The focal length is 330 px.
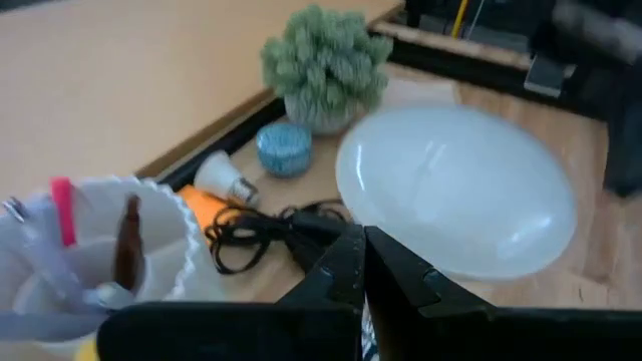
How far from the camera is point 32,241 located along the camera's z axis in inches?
6.18

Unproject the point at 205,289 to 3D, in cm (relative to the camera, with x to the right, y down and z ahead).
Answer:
(-5.8, 5.2, 15.8)

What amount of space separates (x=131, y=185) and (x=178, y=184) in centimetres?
15.8

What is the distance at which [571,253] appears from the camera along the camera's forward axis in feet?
0.992

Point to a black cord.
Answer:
(262, 226)

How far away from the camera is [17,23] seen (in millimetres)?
689

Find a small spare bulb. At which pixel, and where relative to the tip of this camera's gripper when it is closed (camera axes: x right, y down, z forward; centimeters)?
(226, 178), offset (-10.6, -2.4, 20.8)

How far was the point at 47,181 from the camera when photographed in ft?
1.178

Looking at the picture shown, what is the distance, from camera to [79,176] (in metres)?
0.364

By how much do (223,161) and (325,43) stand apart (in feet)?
0.525

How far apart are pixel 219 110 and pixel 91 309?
13.69 inches

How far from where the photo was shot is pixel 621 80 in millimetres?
168

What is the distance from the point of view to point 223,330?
0.034 meters

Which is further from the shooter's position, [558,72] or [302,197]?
[558,72]

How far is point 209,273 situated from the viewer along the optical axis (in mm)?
165

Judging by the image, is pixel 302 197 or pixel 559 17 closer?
pixel 559 17

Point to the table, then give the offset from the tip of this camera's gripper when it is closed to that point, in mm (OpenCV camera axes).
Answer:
[319, 172], offset (-15, -31, 262)

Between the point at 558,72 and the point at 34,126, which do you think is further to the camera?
the point at 558,72

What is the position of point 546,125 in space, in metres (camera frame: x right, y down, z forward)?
(0.312, -0.081, 0.451)

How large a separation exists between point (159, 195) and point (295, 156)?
0.173 meters
